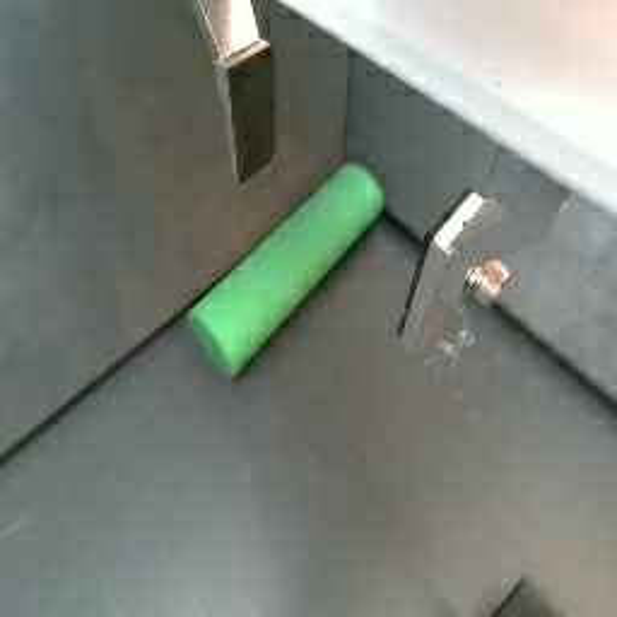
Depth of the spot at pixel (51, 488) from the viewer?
198 mm.
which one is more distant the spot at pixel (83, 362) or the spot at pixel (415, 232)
The spot at pixel (415, 232).
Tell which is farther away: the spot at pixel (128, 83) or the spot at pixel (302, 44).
The spot at pixel (302, 44).
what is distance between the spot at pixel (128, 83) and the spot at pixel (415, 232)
206 mm.
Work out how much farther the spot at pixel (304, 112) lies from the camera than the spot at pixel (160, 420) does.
73 mm.
